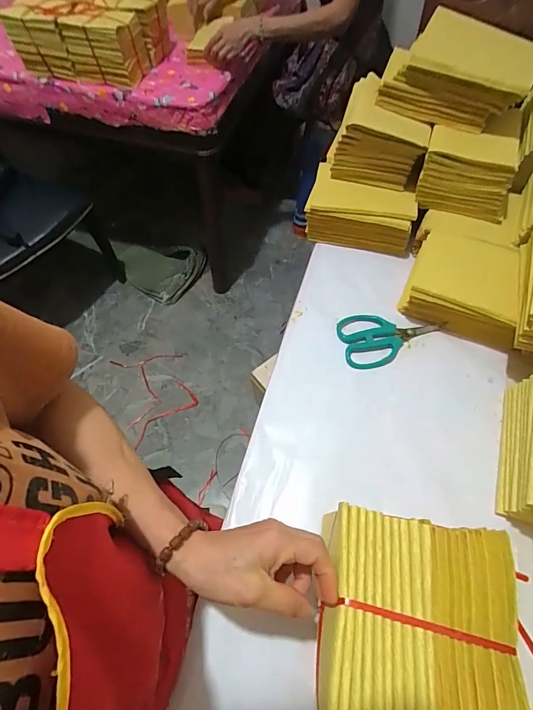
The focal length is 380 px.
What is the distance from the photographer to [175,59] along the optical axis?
1156 mm

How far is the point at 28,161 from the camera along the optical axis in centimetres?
163.1

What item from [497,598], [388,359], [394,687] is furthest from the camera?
[388,359]

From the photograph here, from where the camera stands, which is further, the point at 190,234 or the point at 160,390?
the point at 190,234

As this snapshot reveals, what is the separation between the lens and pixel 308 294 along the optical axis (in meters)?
0.604

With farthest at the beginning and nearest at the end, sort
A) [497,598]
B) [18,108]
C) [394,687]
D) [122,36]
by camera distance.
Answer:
[18,108] → [122,36] → [497,598] → [394,687]

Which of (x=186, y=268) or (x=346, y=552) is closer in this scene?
(x=346, y=552)

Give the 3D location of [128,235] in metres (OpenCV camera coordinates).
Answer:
(-0.669, -0.584, 1.863)

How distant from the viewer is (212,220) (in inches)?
75.37

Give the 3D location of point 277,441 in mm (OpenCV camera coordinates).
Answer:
(13, 109, 481)

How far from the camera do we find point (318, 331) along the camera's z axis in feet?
1.825

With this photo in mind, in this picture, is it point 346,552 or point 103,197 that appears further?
point 103,197

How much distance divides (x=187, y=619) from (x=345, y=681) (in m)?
0.174

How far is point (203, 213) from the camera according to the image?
1895mm

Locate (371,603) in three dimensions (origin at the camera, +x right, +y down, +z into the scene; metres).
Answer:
(0.078, 0.185, 0.285)

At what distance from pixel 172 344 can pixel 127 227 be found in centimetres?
68.4

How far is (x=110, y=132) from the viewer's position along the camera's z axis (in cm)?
118.5

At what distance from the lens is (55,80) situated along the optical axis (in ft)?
3.644

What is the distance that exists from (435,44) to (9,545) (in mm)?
761

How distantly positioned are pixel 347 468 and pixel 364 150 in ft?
1.506

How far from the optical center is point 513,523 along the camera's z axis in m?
0.422

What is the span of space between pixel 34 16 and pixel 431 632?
1.478 m

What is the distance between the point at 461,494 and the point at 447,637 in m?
0.194
